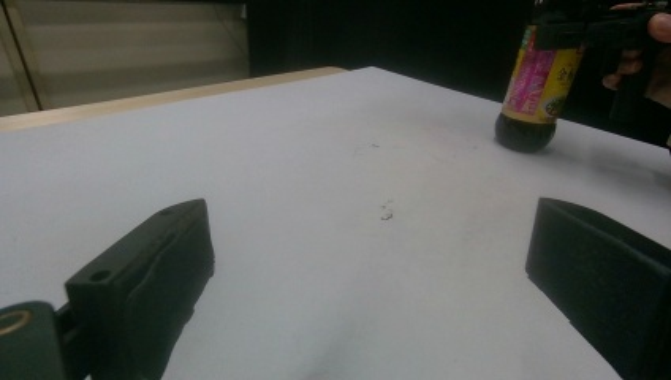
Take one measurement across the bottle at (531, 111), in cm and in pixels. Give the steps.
Actual size ≈ 10.9 cm
Endpoints: (518, 151), (551, 51)
Size in pixels = √((551 − 518)² + (151 − 51)²) = 105 px
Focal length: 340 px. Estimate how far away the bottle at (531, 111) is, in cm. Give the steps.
Distance from the camera = focal length × actual size ÷ size in pixels = 340 × 10.9 ÷ 105 = 35.3 cm
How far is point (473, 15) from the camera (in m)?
0.759
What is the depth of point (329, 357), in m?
0.164
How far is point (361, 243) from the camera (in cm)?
23.8
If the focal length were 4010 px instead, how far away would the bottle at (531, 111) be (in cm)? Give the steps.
Distance from the camera = focal length × actual size ÷ size in pixels = 4010 × 10.9 ÷ 105 = 416.3 cm
